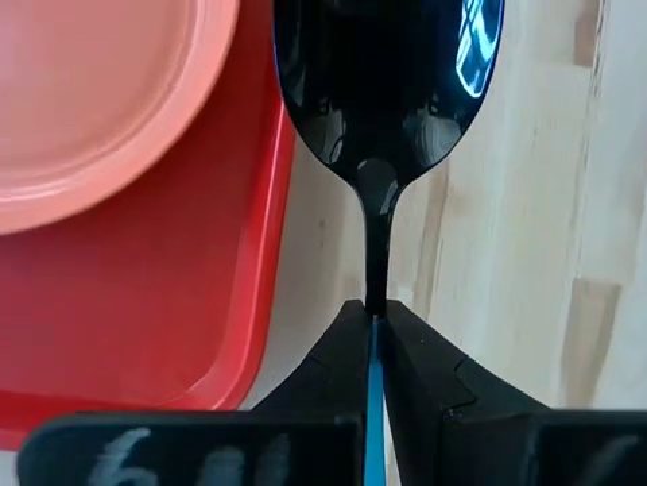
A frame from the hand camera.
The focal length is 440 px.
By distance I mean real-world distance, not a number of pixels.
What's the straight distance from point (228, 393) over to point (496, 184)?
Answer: Looks like 18.7 centimetres.
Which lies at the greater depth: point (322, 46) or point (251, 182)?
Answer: It would be point (251, 182).
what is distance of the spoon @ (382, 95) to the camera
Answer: Around 8.7 centimetres.
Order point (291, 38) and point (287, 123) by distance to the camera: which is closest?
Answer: Point (291, 38), I think.
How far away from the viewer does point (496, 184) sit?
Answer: Around 25.1 centimetres.
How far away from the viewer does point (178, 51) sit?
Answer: Approximately 23.3 centimetres.
